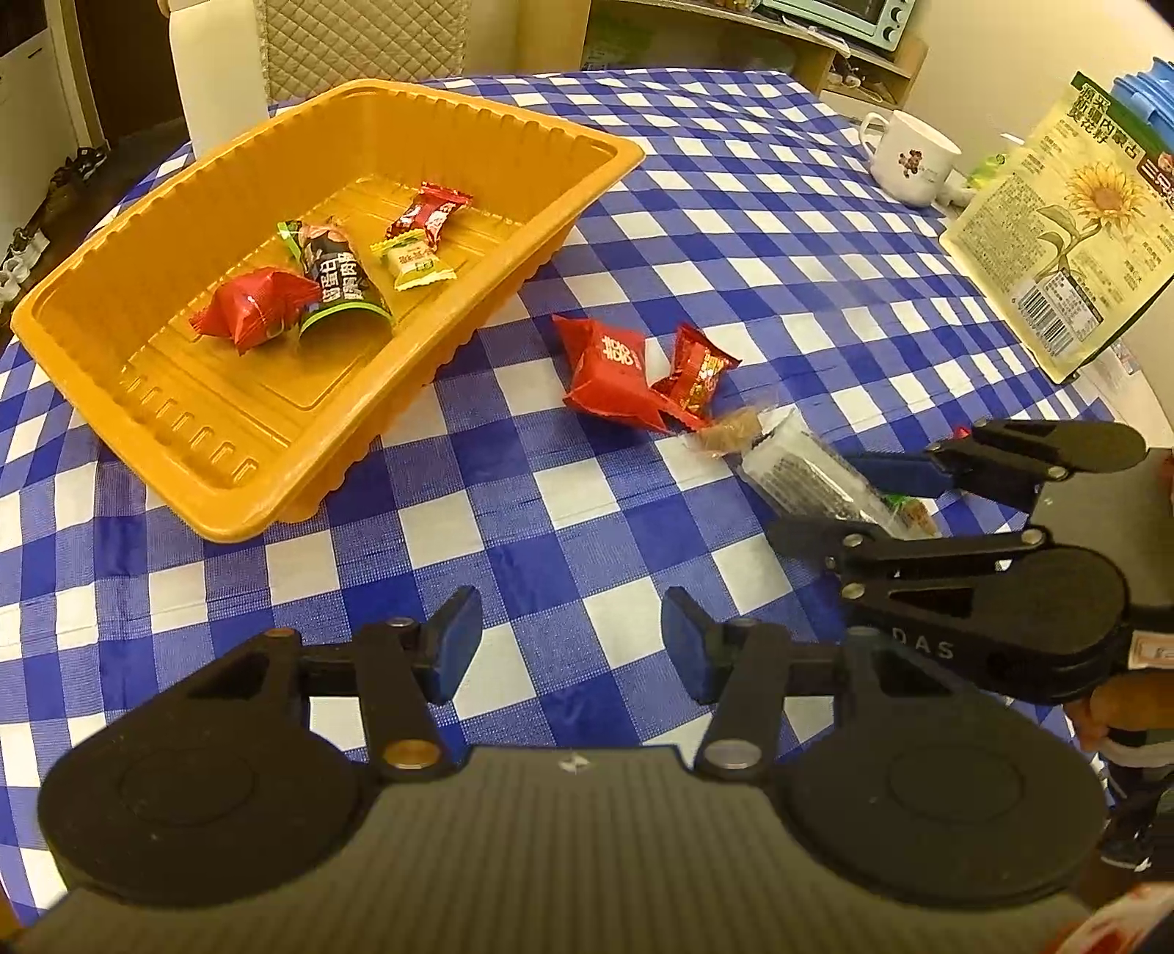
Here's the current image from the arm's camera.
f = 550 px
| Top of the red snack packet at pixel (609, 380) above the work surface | 2.8 centimeters. |
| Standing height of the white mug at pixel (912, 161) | 8.2 centimeters. |
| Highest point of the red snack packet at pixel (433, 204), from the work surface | 1.6 centimeters. |
